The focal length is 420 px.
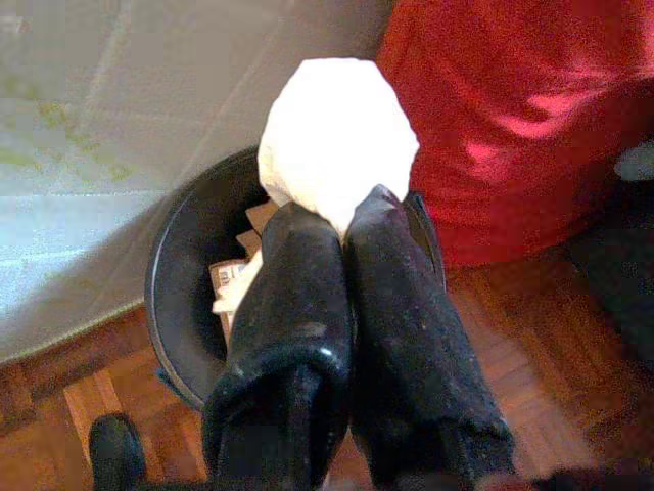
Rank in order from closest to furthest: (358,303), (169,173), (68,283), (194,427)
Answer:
(358,303)
(169,173)
(68,283)
(194,427)

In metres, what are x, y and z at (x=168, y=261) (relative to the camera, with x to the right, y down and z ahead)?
(-0.174, 0.021, 0.453)

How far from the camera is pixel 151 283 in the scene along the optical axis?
423 mm

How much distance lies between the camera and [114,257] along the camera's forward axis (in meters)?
0.508

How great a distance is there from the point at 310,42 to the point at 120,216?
0.849 feet

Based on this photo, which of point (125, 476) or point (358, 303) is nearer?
point (358, 303)

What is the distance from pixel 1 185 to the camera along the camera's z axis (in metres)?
0.304

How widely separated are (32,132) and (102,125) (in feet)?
0.143

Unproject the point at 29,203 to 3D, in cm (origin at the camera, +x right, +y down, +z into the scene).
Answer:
(-24.4, -3.2, 33.7)

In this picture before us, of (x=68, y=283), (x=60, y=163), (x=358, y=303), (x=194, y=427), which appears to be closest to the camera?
(x=358, y=303)

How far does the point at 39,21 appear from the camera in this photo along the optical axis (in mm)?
214

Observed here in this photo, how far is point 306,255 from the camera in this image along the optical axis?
62mm

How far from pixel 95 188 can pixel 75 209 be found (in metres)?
0.032

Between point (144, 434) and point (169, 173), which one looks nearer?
point (169, 173)

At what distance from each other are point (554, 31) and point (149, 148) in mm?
307

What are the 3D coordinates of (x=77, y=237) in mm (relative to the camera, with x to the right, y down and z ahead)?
(-256, -4, 422)

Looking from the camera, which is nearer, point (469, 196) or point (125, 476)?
point (469, 196)

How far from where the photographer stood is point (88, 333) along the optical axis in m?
0.693

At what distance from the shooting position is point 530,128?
0.309 metres

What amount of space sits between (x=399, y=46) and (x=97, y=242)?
0.372 m

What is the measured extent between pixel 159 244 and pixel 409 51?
0.311 metres

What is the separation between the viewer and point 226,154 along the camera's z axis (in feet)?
1.397

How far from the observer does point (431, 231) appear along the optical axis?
1.448 ft
